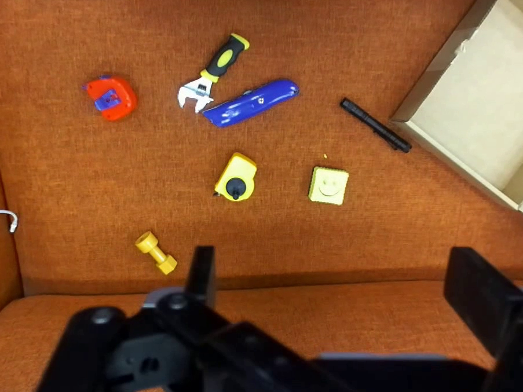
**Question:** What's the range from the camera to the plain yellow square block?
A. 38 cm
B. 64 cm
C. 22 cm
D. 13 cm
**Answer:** B. 64 cm

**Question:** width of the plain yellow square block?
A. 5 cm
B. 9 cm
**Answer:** A. 5 cm

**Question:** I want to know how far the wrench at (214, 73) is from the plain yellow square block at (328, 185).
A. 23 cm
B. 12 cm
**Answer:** A. 23 cm

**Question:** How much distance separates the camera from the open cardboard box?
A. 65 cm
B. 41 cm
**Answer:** A. 65 cm

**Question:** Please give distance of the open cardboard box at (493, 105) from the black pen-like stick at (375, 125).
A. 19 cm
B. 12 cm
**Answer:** A. 19 cm

